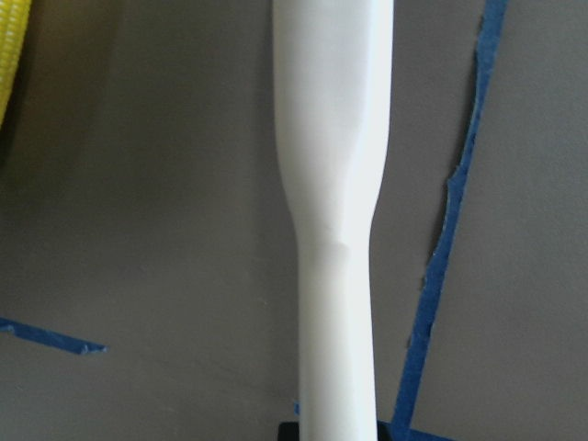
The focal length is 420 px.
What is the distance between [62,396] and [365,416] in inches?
9.55

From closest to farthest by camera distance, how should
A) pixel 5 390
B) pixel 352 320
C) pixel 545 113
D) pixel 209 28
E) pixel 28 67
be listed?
pixel 352 320
pixel 545 113
pixel 209 28
pixel 28 67
pixel 5 390

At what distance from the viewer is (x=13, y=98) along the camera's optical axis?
25.8cm

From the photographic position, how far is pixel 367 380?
4.50 inches

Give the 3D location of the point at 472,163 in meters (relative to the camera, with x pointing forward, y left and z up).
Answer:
(0.216, -0.090, 0.029)

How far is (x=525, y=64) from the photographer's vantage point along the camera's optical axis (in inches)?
8.15

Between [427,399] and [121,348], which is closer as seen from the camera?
[427,399]

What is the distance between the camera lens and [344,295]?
115 millimetres

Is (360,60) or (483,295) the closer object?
(360,60)

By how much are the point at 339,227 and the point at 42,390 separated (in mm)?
260

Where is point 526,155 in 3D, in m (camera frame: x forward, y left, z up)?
(0.211, -0.115, 0.032)

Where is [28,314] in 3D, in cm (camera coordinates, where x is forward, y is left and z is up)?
(27.1, 17.1, -6.1)

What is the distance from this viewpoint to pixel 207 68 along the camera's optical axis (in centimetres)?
23.5

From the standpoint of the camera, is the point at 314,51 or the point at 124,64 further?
the point at 124,64

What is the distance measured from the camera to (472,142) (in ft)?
0.705

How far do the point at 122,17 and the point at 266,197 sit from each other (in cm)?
13.1

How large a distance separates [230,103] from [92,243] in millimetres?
120

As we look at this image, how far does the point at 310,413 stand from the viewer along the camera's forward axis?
0.112 metres

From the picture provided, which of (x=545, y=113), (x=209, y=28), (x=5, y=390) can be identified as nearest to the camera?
(x=545, y=113)

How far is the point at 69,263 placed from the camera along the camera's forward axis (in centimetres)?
26.3

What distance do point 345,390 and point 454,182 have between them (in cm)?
14.3

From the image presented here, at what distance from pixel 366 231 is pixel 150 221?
0.543 ft

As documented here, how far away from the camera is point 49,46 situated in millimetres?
251
